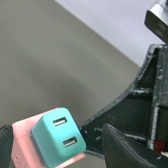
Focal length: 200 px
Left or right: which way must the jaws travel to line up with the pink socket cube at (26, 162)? left
